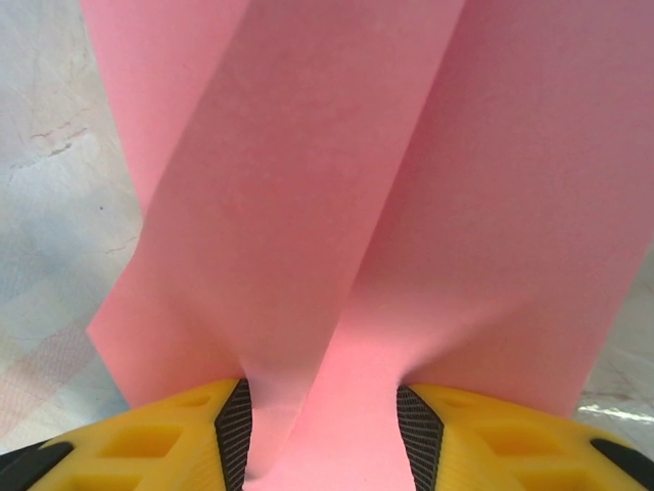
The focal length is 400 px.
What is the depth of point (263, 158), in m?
0.072
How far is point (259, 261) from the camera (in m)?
0.083
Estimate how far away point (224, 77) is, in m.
0.066
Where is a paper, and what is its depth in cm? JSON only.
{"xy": [509, 230], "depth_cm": 6.2}
